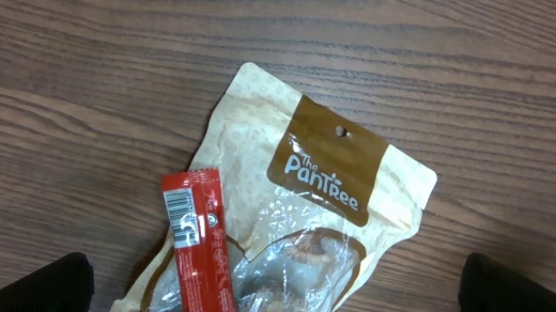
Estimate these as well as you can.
Q: Work out which of the point at 519,298 and the point at 221,78 is closer to the camera.
A: The point at 519,298
Q: please estimate depth for the point at 555,261
[inches] Round it.
A: Roughly 11 in
Q: How far does the point at 170,217 lie from the point of view of this shot? [inches] Round it.
A: Roughly 8 in
Q: quick q: the point at 114,117 under 6 in from the cam?
A: No
Q: For this image, determine the depth of the point at 71,218. [inches] Round it.
A: Roughly 8 in
Q: What distance is the point at 530,113 from the camera at? [inches] Round it.
A: Roughly 10 in
